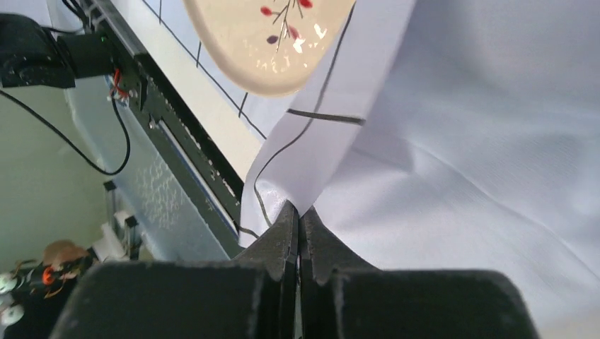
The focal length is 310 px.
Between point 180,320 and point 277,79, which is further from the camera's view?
point 277,79

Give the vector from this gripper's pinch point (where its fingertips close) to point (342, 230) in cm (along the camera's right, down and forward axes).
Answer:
(3.7, 3.8, 12.4)

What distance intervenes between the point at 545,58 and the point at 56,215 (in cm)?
180.5

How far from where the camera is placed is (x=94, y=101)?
666 millimetres

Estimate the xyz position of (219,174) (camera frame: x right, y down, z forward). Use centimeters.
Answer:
(-10.7, 0.6, 39.4)

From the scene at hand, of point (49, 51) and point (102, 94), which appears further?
point (102, 94)

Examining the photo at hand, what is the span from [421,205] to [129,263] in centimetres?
20.3

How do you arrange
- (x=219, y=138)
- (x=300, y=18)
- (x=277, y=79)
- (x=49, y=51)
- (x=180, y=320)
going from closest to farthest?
(x=180, y=320) → (x=300, y=18) → (x=277, y=79) → (x=219, y=138) → (x=49, y=51)

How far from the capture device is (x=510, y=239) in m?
0.177

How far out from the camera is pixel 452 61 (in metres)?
0.163

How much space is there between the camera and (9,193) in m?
1.257

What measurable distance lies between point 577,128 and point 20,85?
569mm

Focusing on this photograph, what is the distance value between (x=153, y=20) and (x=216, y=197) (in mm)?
237

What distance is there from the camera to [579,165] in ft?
0.469

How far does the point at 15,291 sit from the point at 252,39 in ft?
2.690

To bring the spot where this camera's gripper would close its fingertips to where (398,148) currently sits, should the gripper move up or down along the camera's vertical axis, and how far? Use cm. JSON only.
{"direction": "up", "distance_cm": 3.1}

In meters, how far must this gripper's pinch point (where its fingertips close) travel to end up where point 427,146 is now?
0.095

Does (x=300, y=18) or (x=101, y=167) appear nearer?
(x=300, y=18)

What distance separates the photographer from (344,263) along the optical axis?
0.246 feet

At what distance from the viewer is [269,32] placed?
9.39 inches

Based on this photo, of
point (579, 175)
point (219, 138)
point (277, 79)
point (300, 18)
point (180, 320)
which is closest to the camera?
point (180, 320)

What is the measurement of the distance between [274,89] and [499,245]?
7.52 inches

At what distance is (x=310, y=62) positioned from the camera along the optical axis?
0.715 ft

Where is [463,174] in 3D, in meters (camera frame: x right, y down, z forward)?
(0.096, 0.003, 0.182)

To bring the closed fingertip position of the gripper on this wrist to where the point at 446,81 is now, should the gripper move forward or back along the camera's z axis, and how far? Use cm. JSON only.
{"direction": "forward", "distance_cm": 1.9}

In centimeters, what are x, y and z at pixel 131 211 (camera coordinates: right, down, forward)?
(-44.3, 10.9, 78.7)

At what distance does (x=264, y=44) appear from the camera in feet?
0.806
